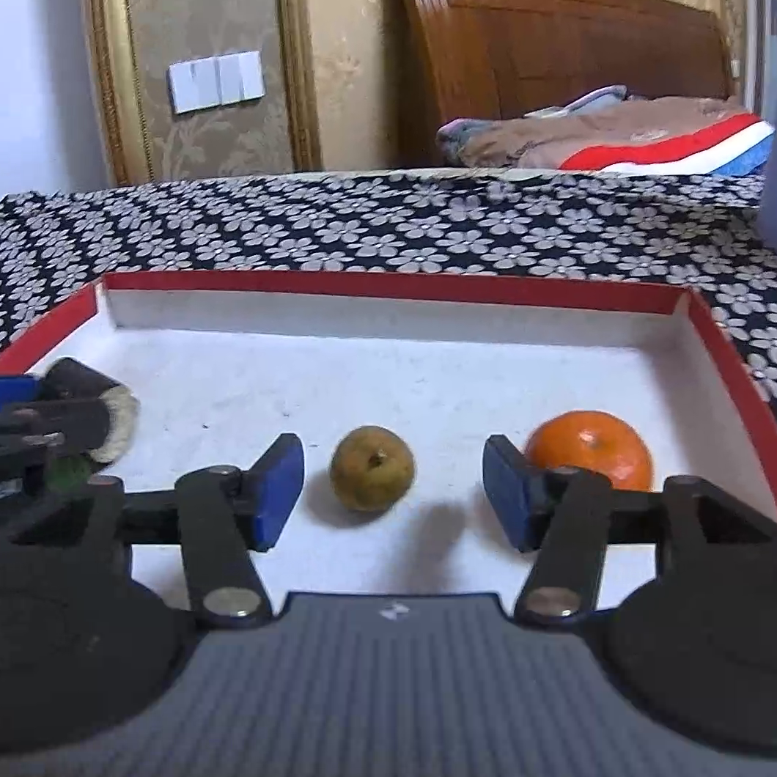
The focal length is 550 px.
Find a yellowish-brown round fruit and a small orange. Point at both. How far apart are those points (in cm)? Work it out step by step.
Yellowish-brown round fruit: at (373, 468), depth ~ 16.7 cm
Small orange: at (597, 441), depth ~ 15.4 cm
Gap across the image ~ 6.9 cm
Depth gap = 16.7 - 15.4 = 1.3 cm
Distance = sqrt(gap across the image**2 + depth gap**2) = sqrt(6.9**2 + 1.3**2) = 7.0 cm
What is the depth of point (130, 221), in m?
0.474
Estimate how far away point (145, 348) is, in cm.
27.4
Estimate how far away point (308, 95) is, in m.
1.009
